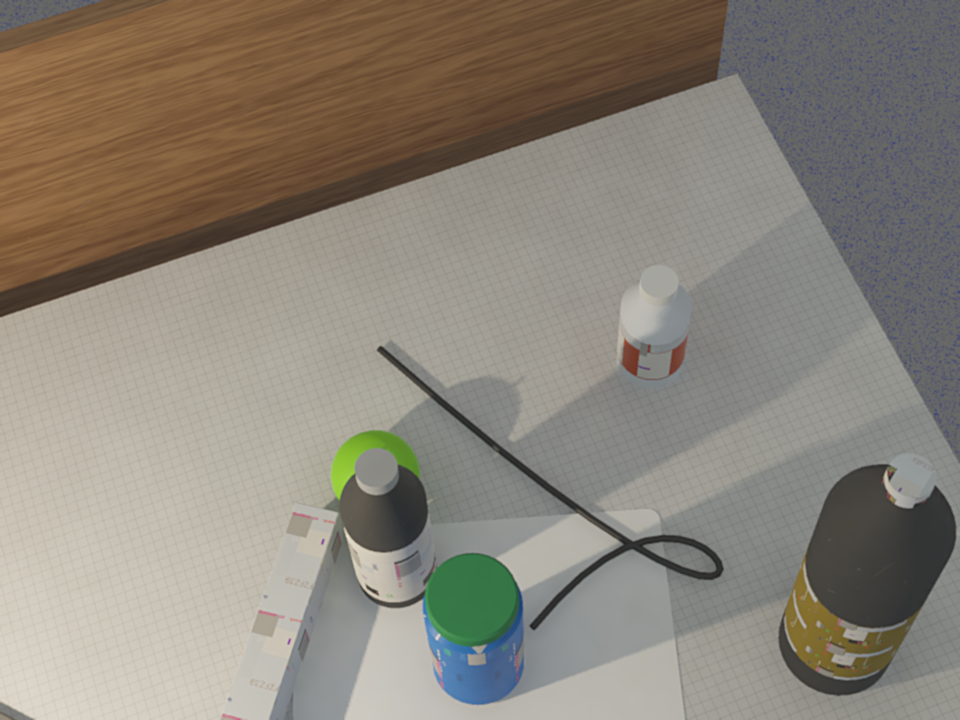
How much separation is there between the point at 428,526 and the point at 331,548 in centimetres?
11.1

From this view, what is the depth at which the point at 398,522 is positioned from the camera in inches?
48.06

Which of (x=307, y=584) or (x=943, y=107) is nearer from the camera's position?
(x=307, y=584)

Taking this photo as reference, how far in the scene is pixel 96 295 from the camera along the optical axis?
1.496 m

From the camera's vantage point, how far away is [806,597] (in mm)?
1202

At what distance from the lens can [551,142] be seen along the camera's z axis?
5.112 feet

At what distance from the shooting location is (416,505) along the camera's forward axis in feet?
4.033

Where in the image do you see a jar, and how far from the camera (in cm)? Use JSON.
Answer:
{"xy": [475, 628], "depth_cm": 118.5}

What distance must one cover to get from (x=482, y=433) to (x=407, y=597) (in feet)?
0.525

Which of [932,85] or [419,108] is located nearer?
[419,108]

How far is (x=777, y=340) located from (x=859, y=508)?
380 mm

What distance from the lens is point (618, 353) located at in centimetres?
142.9

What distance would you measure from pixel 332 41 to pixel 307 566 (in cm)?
43.8

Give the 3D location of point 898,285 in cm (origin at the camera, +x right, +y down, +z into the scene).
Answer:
(61.6, -11.0, 251.1)

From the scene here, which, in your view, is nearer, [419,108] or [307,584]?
[307,584]

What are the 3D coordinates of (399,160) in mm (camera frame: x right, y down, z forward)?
(-76, -187, 1602)

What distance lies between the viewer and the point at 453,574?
1204mm

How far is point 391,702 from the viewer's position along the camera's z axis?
4.309 feet
